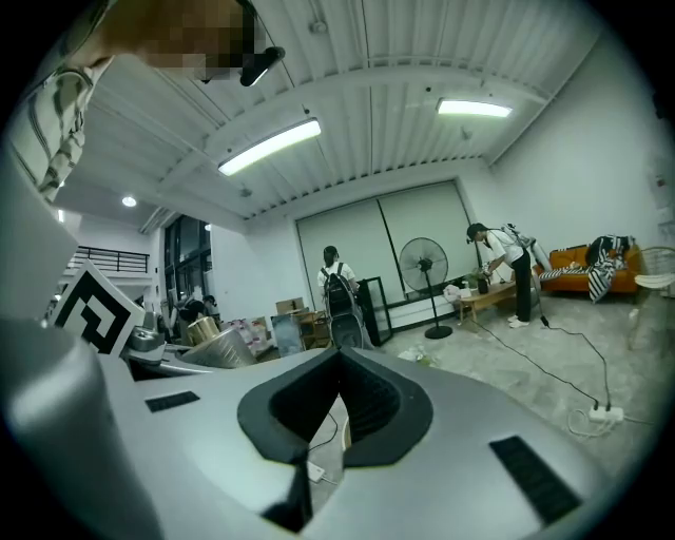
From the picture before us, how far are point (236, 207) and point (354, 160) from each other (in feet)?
7.429

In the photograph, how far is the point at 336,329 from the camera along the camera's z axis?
161.8 cm

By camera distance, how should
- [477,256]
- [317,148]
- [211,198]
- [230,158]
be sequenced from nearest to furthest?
1. [230,158]
2. [317,148]
3. [211,198]
4. [477,256]

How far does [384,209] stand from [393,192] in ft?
1.365

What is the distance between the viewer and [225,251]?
128.98 inches

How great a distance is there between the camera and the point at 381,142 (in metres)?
1.938

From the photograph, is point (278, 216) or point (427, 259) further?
point (278, 216)

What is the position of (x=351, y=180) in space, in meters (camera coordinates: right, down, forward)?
(0.213, -1.662, 2.779)

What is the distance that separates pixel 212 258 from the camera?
3352mm

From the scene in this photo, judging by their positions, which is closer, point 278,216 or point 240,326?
point 240,326

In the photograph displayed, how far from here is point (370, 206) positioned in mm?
2942

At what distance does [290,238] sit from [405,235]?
217.0cm

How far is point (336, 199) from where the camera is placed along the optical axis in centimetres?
281.2

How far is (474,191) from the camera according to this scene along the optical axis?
2.414m

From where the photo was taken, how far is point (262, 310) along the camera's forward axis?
3.057 metres

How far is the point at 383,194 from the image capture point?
2.911 m

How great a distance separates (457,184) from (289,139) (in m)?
3.201

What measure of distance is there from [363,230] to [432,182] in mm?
1746

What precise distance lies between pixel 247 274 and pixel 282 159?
236.2cm

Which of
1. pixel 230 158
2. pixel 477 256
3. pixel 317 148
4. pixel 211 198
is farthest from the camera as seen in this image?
pixel 477 256

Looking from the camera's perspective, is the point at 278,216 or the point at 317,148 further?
the point at 278,216

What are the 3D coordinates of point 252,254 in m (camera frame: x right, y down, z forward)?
(-1.845, -0.316, 3.133)

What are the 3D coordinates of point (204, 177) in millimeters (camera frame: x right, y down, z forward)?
(-1879, -1271, 1641)
